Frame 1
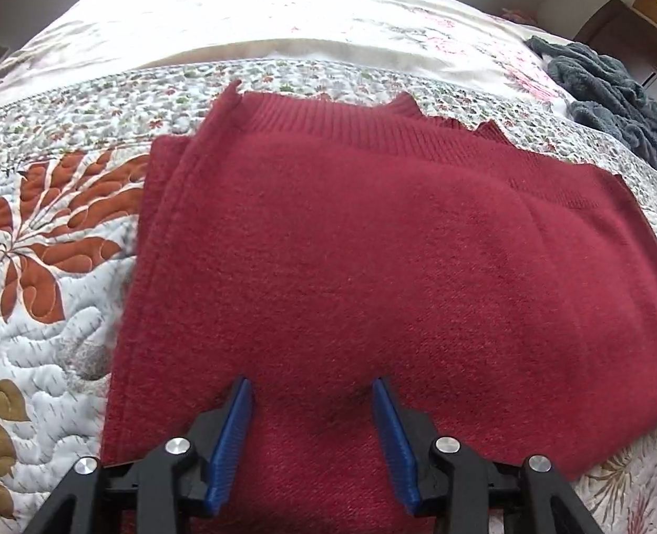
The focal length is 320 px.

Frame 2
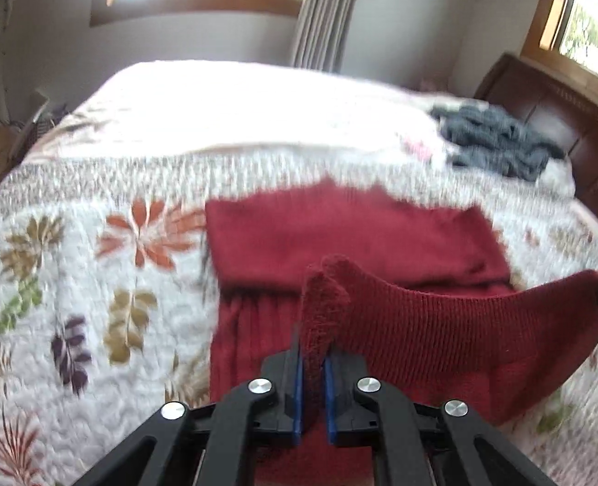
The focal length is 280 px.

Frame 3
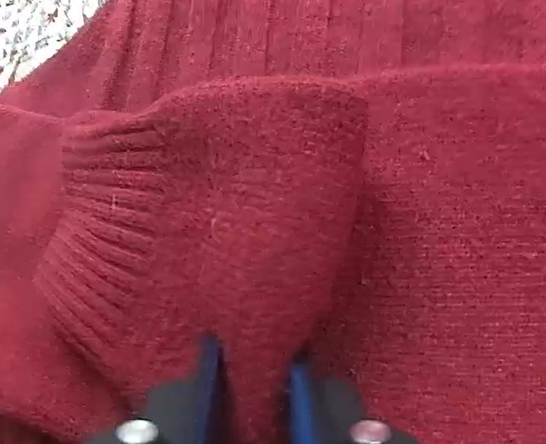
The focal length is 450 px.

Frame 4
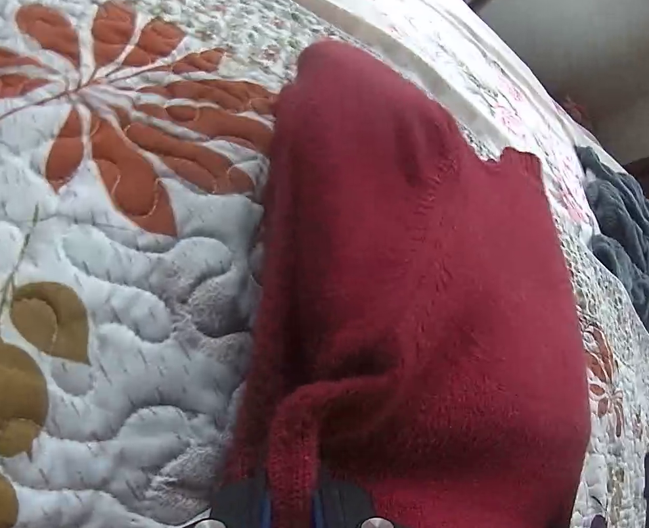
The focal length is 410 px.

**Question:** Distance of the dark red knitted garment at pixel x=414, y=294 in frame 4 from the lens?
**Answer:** approx. 14.1 cm

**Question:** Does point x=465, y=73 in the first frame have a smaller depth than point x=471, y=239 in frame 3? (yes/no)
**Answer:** no

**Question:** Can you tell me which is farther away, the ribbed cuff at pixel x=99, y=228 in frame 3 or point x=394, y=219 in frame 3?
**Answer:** the ribbed cuff at pixel x=99, y=228 in frame 3

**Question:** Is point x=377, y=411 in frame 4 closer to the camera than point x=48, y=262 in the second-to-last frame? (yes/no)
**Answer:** yes

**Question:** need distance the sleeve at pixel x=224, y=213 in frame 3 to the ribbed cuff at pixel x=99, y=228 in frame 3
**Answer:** approx. 5.5 cm

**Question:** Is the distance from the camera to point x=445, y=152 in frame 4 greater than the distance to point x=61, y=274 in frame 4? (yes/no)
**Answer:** yes

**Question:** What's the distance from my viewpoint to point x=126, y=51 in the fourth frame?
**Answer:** approx. 16.4 cm

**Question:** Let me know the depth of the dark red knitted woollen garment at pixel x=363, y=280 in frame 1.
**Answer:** approx. 14.5 cm

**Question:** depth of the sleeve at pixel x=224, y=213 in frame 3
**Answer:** approx. 12.1 cm

